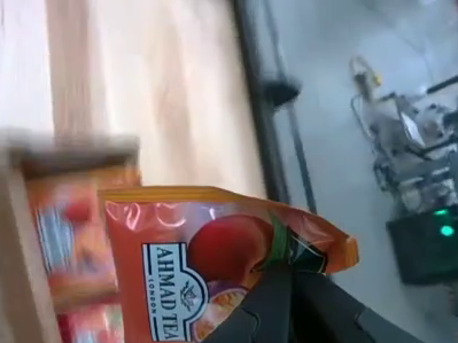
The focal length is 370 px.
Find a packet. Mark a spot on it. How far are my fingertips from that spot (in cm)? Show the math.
Where the fingertips would meet: pixel (290, 272), depth ≈ 10.9 cm
Packet: pixel (200, 235), depth ≈ 10.9 cm
Forward = object depth - fingertip depth = 10.9 - 10.9 = 0.0 cm
Right of the fingertips ≈ -2.6 cm
Down from the fingertips ≈ -1.1 cm
Distance = √(forward² + right² + down²) = √(0.0² + (-2.6)² + (-1.1)²) = 2.8 cm
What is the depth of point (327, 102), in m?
2.500
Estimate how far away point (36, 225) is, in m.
0.194
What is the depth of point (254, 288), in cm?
8.5
